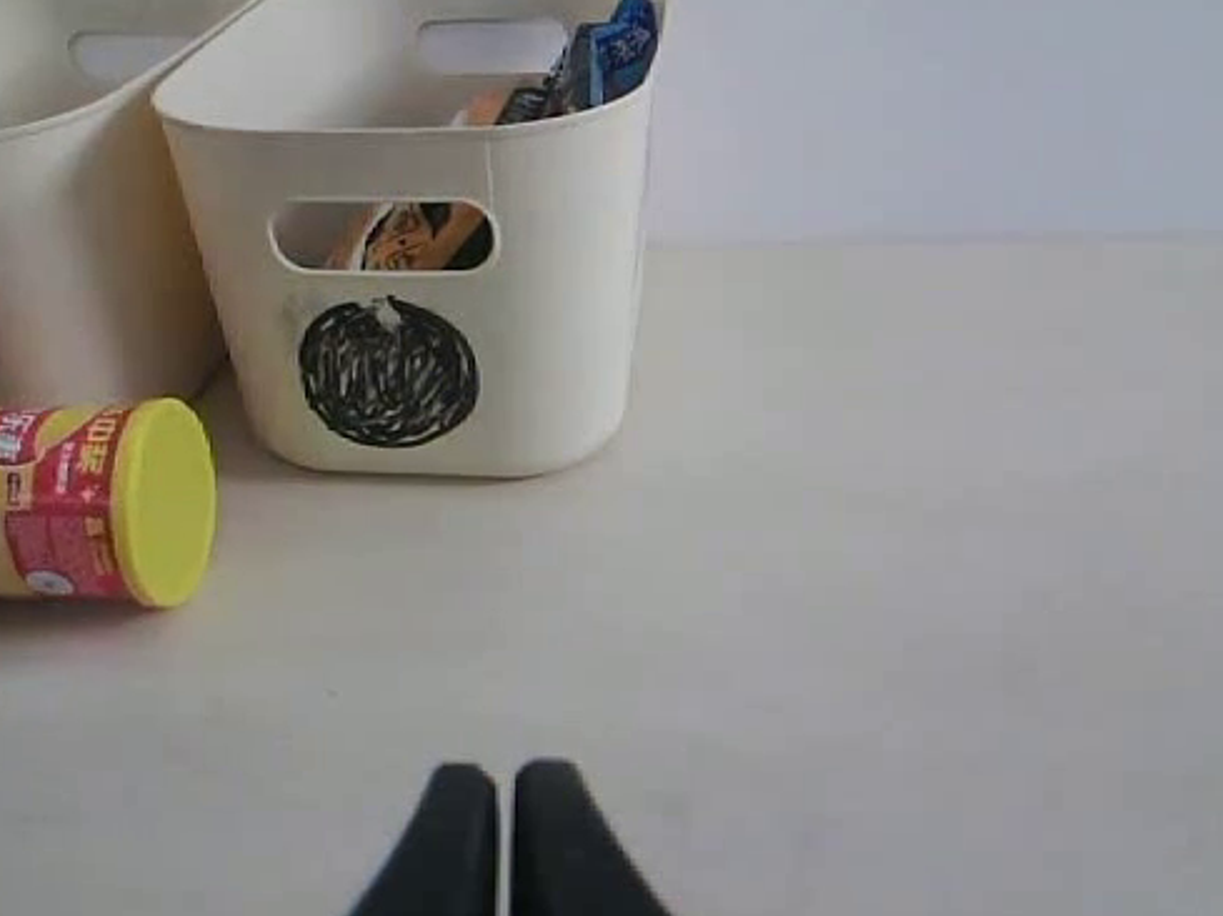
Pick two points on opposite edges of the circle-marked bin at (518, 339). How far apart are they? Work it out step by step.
True size ≈ 16.0 cm
Edge pixels: (196, 223), (641, 223)
Size in pixels = 641 − 196 = 445 px
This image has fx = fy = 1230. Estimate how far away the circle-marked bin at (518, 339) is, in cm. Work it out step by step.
Depth = focal length × true size ÷ size in pixels = 1230 × 16.0 ÷ 445 = 44.2 cm
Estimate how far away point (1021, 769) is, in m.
0.350
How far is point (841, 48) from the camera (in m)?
0.602
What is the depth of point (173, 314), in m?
0.516
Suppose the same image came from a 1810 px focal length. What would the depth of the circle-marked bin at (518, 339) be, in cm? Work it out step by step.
Depth = focal length × true size ÷ size in pixels = 1810 × 16.0 ÷ 445 = 65.1 cm
